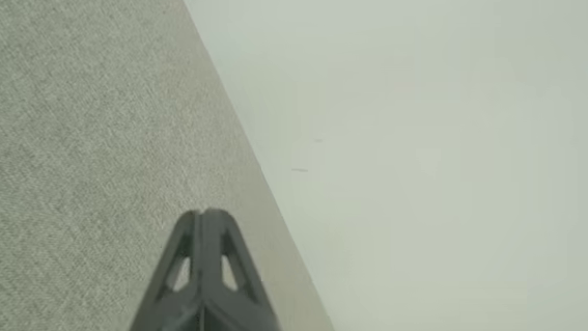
Query: Looking at this photo, what's the depth of point (375,18) in cm?
Result: 62.0
Query: Point (325,82) closer than 110cm to the lens?
Result: yes
Query: Point (331,133) — depth in cm?
Result: 67.8
Query: Quick one: depth of point (478,80) in cm?
Result: 65.6
